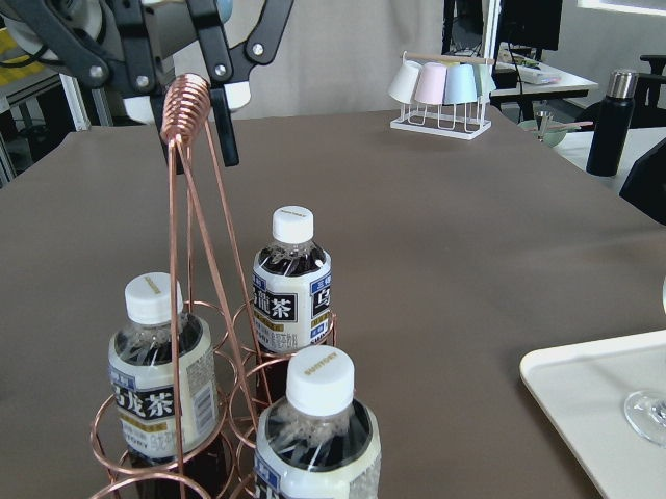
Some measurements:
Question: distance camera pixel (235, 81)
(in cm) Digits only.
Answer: 22.6

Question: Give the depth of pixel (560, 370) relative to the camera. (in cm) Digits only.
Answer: 49.9

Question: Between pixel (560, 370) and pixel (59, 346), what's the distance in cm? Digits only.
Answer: 56.2

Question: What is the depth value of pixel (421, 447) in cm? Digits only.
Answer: 42.7

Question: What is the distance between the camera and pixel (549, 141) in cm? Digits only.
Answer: 134.4

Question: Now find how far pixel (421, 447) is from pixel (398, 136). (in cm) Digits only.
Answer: 91.5

